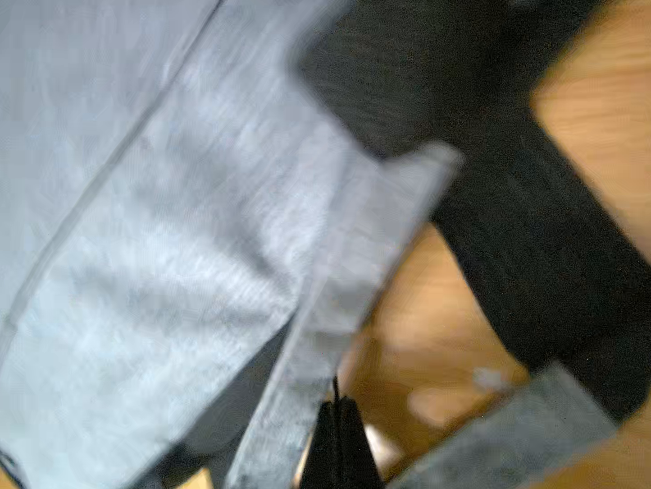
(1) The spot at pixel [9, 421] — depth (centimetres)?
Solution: It's roughly 18.2 centimetres from the lens.
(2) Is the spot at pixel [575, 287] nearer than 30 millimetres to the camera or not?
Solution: no
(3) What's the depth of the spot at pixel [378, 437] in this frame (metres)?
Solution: Roughly 0.098 metres.
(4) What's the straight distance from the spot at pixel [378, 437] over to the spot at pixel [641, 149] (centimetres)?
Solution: About 10.0 centimetres, straight-line.
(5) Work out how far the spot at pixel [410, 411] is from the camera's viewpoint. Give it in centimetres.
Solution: Looks like 9.4 centimetres.
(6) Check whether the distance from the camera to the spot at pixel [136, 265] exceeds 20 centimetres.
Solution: no
